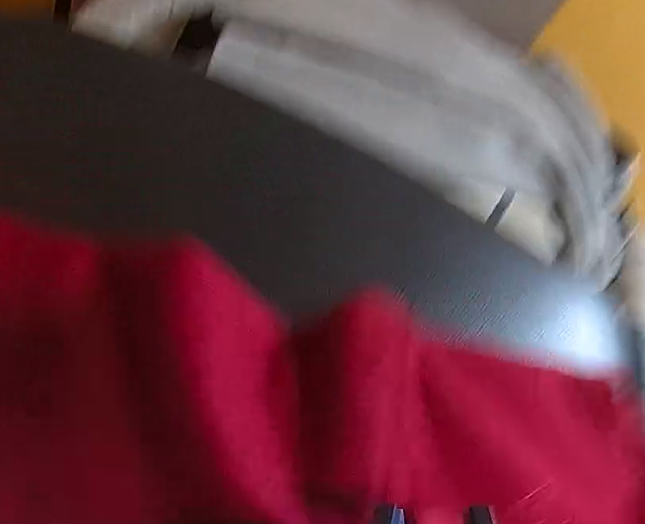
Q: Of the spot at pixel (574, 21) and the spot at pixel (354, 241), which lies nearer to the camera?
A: the spot at pixel (354, 241)
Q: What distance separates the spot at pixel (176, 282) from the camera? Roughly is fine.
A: 0.16 meters
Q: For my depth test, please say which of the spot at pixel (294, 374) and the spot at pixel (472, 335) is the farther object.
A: the spot at pixel (472, 335)
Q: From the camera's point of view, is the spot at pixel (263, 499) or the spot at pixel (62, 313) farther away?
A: the spot at pixel (62, 313)
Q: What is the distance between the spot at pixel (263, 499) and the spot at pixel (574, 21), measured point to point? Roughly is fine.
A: 0.77 meters
